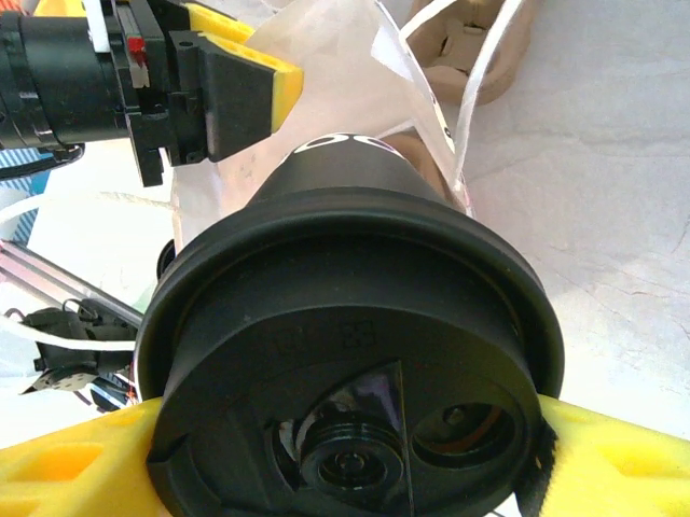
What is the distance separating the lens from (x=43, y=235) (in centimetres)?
66.7

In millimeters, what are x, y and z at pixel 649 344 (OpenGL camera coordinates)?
(276, -75, -374)

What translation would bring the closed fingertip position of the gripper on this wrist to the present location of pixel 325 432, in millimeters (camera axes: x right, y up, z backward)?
(-4, 6, 22)

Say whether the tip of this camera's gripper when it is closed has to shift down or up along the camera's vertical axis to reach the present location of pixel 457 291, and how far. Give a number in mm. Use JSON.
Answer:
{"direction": "up", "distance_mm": 30}

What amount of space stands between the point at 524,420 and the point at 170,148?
0.661 feet

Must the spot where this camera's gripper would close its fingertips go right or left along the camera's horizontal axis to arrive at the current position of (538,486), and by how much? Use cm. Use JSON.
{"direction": "right", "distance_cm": 3.5}

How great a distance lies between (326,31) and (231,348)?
22.2cm

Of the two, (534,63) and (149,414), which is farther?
(534,63)

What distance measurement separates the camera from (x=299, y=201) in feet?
0.245

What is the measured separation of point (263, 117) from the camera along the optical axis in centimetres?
22.6

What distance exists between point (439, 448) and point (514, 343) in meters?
0.026

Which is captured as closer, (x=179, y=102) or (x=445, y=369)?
(x=445, y=369)

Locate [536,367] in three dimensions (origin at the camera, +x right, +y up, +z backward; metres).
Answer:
(0.043, -0.023, -0.091)

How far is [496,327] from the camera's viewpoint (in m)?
0.073

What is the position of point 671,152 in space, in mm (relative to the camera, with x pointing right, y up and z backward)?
(298, 97, -377)

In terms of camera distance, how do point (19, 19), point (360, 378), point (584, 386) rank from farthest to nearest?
1. point (584, 386)
2. point (19, 19)
3. point (360, 378)

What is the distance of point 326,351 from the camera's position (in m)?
0.066

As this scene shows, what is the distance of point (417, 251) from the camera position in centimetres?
7.6

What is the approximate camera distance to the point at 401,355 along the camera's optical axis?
0.067m

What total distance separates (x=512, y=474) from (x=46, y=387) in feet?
1.763

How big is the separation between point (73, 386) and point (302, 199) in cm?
54.2

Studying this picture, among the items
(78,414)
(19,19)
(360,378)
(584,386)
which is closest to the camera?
(360,378)

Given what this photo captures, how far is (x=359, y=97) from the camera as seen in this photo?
28.8 cm

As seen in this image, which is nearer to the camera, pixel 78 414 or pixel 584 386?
pixel 584 386

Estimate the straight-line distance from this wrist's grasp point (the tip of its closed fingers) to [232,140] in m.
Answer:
0.175

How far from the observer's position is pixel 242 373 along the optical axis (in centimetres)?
6.8
